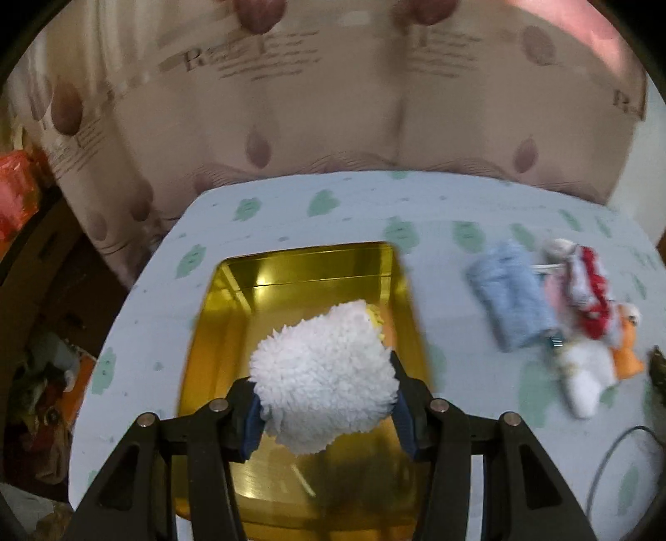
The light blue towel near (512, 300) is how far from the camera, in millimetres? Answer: About 195mm from the camera.
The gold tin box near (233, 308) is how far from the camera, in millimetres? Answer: About 250mm from the camera.
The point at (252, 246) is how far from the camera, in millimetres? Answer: About 325mm from the camera.
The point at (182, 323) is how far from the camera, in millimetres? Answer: About 252mm from the camera.
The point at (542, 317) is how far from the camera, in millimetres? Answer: About 164mm from the camera.
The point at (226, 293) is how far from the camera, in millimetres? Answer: About 242mm from the camera.
